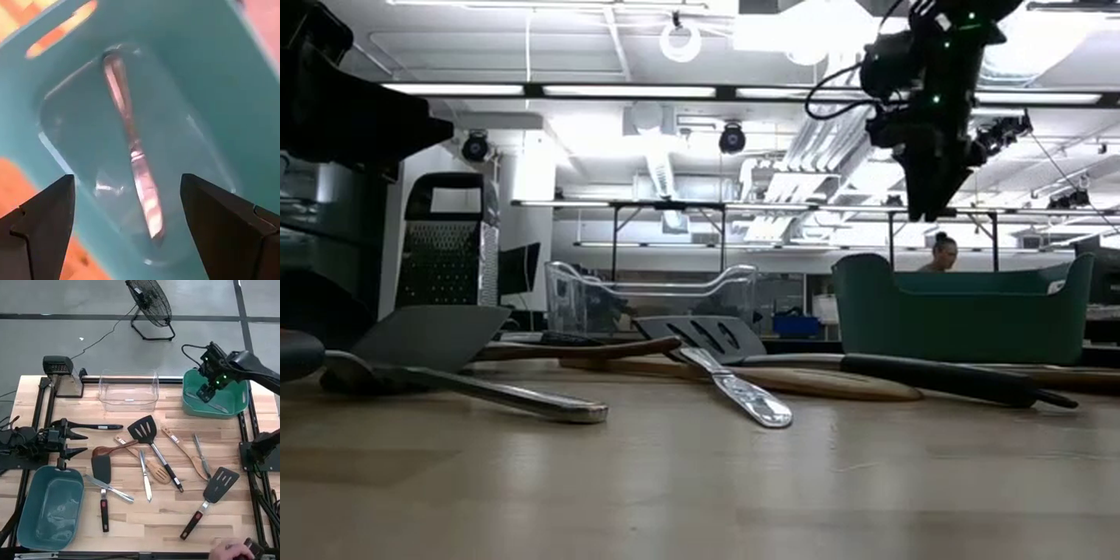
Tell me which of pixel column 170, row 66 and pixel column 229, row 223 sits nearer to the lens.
Pixel column 229, row 223
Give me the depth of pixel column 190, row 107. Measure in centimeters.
28.7 cm
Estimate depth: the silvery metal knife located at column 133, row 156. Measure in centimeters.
27.9 cm
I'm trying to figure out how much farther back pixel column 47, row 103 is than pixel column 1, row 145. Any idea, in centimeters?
8.3 cm
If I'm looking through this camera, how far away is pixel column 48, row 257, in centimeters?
6.8 cm
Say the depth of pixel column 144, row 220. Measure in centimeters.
28.9 cm
